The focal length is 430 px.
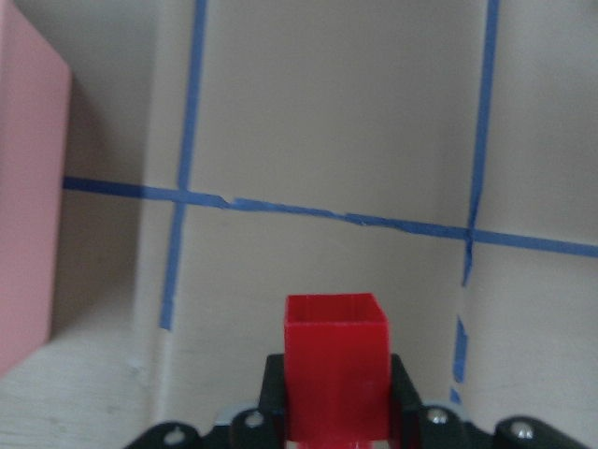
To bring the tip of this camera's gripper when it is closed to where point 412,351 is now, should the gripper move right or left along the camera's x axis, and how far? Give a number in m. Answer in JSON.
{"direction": "right", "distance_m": 0.078}

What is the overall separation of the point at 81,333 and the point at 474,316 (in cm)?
31.0

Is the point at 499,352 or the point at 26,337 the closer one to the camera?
the point at 26,337

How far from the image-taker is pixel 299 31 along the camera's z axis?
348mm

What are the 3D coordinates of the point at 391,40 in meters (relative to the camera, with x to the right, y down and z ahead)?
(0.073, -0.149, 0.352)

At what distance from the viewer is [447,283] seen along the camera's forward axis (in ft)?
1.151

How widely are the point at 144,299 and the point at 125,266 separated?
0.030 m

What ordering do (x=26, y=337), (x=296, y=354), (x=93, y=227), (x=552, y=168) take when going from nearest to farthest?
(x=296, y=354)
(x=26, y=337)
(x=93, y=227)
(x=552, y=168)

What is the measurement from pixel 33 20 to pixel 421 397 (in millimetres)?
427

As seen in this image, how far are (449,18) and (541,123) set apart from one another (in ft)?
0.376

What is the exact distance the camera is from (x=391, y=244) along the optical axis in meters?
0.349

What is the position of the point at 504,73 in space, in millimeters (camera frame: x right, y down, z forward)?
(167, -124, 357)

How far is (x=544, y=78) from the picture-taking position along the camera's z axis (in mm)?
359

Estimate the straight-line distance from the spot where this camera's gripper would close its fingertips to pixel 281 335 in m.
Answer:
0.194

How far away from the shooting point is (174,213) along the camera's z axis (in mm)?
340

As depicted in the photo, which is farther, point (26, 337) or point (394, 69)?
point (394, 69)

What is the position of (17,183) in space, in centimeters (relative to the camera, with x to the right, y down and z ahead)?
(-17.8, -2.6, 27.1)

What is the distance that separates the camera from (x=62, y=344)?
334mm

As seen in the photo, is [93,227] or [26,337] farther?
[93,227]

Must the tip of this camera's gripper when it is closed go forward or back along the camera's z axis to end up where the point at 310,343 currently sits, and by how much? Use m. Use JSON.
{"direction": "back", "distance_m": 0.030}

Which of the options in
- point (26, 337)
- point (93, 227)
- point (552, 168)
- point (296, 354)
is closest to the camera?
point (296, 354)

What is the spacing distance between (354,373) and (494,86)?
0.311 m

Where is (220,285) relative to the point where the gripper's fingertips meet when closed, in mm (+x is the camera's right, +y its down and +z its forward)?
(-75, -10, 181)

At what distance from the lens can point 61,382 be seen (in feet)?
1.095

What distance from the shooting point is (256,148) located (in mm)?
345

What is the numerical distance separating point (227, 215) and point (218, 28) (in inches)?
5.84

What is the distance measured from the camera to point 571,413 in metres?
0.356
